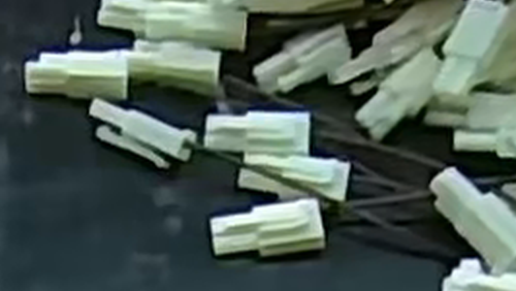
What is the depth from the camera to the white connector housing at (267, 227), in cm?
30.3
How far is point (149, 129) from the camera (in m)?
0.315
